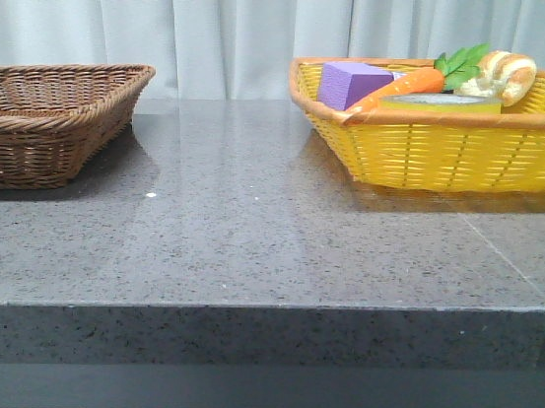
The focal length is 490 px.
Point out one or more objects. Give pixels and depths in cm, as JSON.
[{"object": "brown wicker basket", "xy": [16, 126], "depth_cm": 35.0}]
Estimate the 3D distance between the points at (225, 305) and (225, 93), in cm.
65.8
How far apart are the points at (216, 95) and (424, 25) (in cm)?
37.2
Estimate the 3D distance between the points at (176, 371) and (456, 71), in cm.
47.5
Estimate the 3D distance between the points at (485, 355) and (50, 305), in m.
0.232
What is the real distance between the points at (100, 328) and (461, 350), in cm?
19.3
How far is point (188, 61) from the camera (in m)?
0.808
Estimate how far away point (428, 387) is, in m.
0.295
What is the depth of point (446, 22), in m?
0.777
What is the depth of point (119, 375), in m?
0.294
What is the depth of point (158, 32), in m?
0.799
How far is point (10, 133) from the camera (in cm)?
35.6
